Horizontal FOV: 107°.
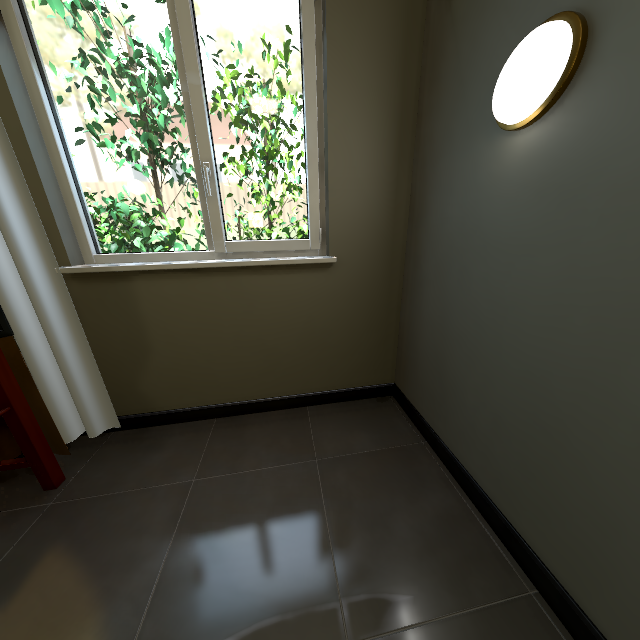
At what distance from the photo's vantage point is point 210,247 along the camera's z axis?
1.309 metres

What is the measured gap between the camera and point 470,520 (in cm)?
94.2

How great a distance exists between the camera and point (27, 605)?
29.51 inches

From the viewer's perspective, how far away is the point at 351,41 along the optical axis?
1.067 m

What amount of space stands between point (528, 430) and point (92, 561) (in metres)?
1.591

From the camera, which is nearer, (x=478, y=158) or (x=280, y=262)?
(x=478, y=158)

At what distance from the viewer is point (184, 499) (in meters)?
1.050

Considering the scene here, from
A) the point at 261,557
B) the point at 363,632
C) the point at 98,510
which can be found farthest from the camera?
the point at 98,510

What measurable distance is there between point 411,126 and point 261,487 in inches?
76.35

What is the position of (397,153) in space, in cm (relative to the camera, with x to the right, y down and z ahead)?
(41.1, -88.3, 124.0)

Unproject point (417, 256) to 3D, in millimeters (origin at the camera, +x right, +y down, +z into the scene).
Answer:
(539, -351, 1292)

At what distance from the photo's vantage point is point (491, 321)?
33.84 inches

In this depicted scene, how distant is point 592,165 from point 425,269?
688mm

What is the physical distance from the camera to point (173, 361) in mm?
1387

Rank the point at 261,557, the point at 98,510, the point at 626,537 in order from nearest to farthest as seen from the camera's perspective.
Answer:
the point at 626,537 → the point at 261,557 → the point at 98,510

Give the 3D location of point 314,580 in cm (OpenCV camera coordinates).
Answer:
(-1.9, 87.7, 78.7)

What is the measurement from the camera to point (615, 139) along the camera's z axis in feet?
1.689

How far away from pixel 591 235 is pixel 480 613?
3.662 ft

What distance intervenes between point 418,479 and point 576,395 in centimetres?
77.0

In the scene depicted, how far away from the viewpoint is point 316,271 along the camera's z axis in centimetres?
136.1

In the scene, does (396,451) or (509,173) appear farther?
(396,451)

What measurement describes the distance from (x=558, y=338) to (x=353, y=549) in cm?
98.5
